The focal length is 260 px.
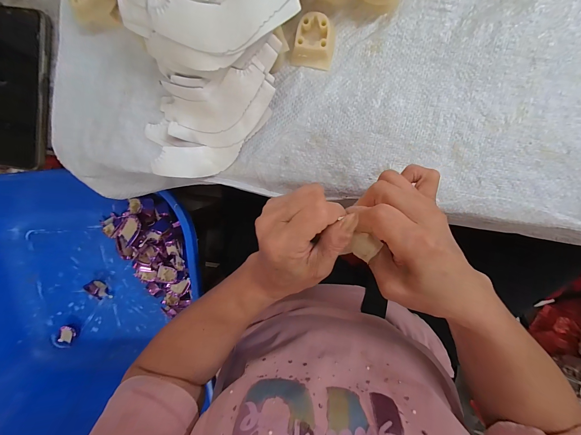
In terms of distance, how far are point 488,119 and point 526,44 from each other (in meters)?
0.067

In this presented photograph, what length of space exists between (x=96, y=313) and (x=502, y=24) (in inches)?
32.96

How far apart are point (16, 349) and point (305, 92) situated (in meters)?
0.813

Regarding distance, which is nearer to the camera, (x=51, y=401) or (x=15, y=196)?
(x=15, y=196)

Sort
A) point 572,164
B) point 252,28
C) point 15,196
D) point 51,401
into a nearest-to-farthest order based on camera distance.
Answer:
point 252,28, point 572,164, point 15,196, point 51,401

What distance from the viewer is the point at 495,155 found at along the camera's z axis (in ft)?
0.801

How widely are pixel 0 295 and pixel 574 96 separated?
1020mm

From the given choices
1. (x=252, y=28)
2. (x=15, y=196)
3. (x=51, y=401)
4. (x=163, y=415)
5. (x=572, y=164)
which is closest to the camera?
(x=252, y=28)

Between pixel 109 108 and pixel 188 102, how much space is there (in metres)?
0.095

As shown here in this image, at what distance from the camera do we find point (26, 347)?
0.593 metres

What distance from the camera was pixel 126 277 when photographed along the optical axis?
593 millimetres

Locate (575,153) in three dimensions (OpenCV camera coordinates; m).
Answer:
(0.257, -0.058, 0.236)

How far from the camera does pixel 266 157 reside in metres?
0.267

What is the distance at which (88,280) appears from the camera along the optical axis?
1.959 feet

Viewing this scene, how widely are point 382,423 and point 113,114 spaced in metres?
0.380

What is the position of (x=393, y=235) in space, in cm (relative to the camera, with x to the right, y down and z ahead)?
(6.6, 1.2, 17.0)

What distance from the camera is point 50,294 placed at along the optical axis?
0.616 meters

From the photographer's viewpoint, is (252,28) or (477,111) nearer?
(252,28)

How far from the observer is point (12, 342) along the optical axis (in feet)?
1.901

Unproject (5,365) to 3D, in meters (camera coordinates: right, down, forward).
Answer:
(-0.614, 0.319, 0.564)

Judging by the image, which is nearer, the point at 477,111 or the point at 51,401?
the point at 477,111

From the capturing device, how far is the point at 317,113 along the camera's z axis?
0.257 m

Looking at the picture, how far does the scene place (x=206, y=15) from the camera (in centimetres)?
19.6
